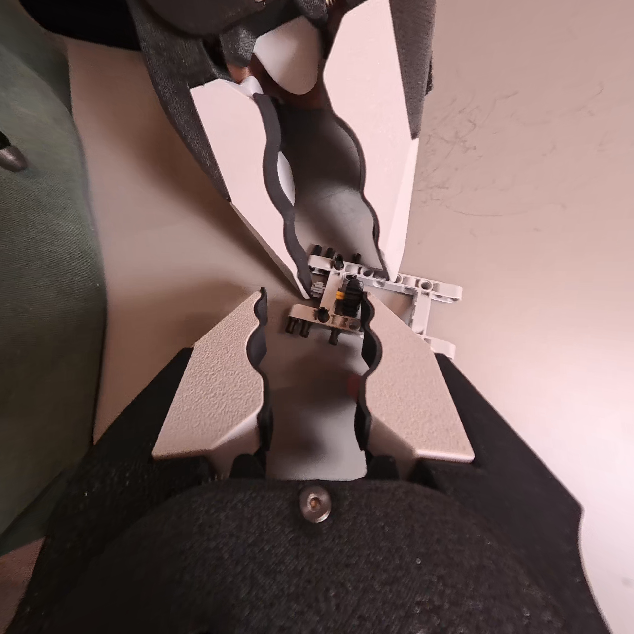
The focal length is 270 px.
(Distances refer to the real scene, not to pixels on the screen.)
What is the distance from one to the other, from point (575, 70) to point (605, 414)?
0.189m

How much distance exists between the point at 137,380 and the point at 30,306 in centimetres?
6.8

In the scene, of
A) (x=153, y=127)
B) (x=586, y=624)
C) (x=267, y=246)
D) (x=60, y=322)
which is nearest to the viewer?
(x=586, y=624)

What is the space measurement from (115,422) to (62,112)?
0.832 ft

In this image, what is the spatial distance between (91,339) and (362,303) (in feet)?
0.568

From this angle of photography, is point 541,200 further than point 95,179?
No

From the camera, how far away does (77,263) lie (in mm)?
165

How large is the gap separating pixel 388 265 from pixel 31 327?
0.622 ft

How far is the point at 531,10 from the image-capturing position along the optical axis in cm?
15.7

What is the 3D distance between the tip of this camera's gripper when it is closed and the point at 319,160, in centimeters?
8.7

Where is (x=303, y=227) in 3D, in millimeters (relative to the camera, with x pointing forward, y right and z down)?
(168, -9, -56)

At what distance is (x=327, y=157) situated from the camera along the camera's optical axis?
0.169 m

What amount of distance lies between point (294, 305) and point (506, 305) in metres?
0.116

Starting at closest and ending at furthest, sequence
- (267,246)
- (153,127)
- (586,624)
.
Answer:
(586,624) → (267,246) → (153,127)

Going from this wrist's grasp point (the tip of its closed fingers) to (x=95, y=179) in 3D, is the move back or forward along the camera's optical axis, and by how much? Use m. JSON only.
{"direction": "forward", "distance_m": 0.044}

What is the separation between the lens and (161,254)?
18.2 centimetres

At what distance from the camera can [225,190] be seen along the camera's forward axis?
0.390 ft

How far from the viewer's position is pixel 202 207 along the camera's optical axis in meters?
0.181

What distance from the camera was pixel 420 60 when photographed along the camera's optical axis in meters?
0.086

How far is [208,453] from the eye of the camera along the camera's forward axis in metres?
0.062

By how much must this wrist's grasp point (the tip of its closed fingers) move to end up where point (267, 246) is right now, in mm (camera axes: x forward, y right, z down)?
(-19, -25, -21)

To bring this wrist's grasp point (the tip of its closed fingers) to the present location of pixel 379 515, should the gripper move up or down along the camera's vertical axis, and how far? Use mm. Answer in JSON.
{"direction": "down", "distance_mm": 50}

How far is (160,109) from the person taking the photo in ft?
0.633

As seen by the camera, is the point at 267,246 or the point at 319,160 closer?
the point at 267,246

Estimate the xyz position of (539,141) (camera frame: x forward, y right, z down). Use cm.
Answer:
(15.0, 12.5, -9.9)

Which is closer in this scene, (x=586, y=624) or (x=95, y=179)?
(x=586, y=624)

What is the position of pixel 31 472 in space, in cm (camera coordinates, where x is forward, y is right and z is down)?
(14.6, -15.6, 8.5)
